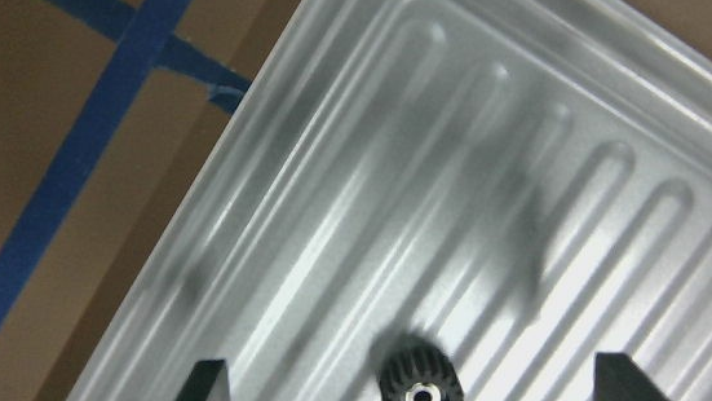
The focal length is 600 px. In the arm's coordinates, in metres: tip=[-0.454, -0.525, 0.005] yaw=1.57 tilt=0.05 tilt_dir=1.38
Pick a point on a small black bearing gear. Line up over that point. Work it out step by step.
Small black bearing gear: pixel (421, 395)
Going straight down, the gripper lands at: (408, 373)
Offset right in the image ≈ 0.003 m
Offset up in the image ≈ -0.005 m
Image right, in the arm's axes = (cos(yaw), sin(yaw)) = (cos(1.57), sin(1.57)) = (0.001, 1.000)
Image up, in the arm's axes = (-sin(yaw), cos(yaw)) = (-1.000, 0.001)
Move = offset right × image right + offset up × image up = 0.003 × (0.001, 1.000) + (-0.005) × (-1.000, 0.001) = (0.005, 0.003) m
Target = tip + move = (-0.454, -0.525) + (0.005, 0.003) = (-0.449, -0.522) m
Distance to move = √(0.005² + 0.003²) = 0.006 m
Lined up before moving (within 0.02 m)? 0.006 < 0.02, so yes
